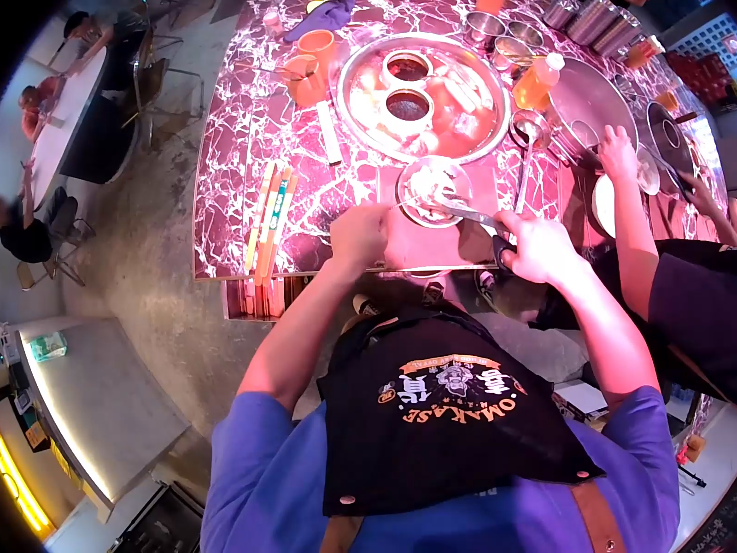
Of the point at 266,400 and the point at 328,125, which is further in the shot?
the point at 328,125

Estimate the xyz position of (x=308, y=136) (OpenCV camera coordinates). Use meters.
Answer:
(-0.145, -0.329, 0.602)

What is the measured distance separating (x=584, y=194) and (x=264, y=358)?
0.82m

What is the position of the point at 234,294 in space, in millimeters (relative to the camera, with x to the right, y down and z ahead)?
(-399, 51, 772)

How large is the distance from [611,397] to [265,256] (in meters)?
0.70

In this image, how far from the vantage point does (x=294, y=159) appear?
1.984ft

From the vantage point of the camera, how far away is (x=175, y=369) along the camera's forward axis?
144.1 cm

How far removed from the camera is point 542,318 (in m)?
0.66

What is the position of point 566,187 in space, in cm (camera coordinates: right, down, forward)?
(50.5, -23.7, 57.3)

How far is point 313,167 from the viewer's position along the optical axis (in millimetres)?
605

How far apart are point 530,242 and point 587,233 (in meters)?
0.45

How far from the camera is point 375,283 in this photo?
140.4 centimetres

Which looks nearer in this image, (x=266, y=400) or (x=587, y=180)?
(x=266, y=400)

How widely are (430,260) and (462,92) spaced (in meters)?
0.47

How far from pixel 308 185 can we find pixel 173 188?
5.677 feet

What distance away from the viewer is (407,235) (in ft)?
1.95

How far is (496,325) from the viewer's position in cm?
136.5

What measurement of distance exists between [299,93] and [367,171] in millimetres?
252

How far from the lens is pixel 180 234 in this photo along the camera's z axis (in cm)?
151.8

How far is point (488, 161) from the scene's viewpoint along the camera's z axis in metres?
0.58
